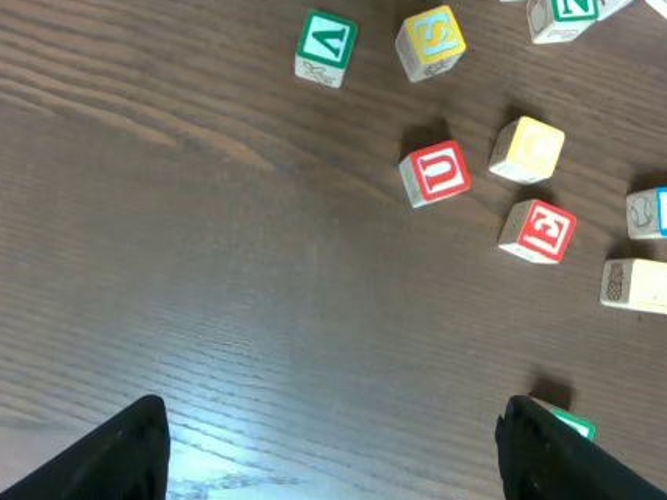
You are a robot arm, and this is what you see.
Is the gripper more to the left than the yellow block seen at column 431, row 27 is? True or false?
True
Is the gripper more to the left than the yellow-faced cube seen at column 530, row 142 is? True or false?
True
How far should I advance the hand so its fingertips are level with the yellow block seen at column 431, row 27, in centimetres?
About 25.5 centimetres
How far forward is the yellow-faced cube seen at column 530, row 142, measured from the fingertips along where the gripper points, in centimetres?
About 22.6 centimetres
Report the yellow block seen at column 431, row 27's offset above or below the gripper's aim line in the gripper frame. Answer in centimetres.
Up 5.7 centimetres
